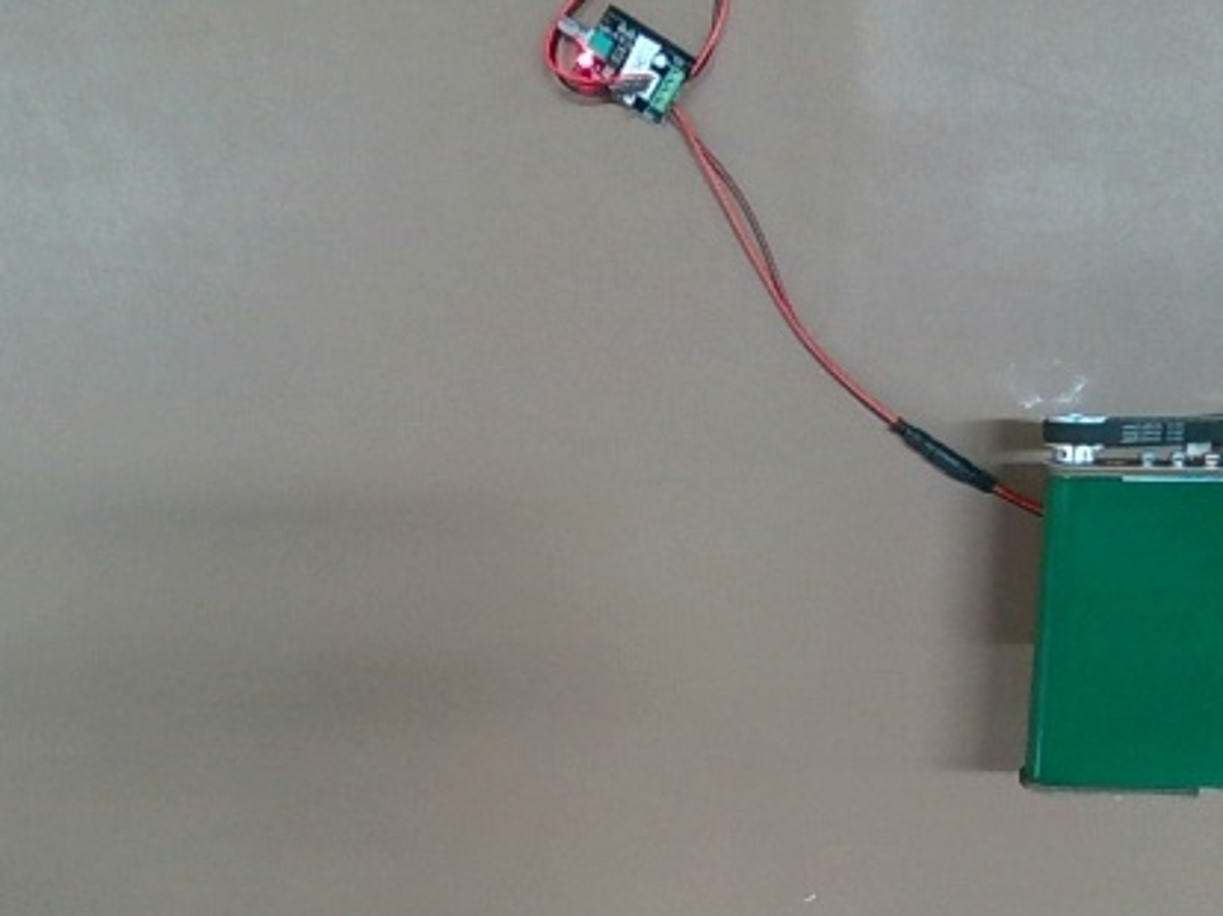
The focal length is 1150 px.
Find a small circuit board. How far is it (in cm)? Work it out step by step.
Pixel: (645, 63)
Edge pixels: (590, 37), (678, 92)
Apparent span = sqrt((678 - 590)**2 + (92 - 37)**2) = 104 px
Actual span ~ 4.9 cm
Distance = focal length * actual span / apparent span = 1150 * 4.9 / 104 = 54.2 cm
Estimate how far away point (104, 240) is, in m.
0.580
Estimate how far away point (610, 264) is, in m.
0.571
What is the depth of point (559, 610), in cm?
61.1
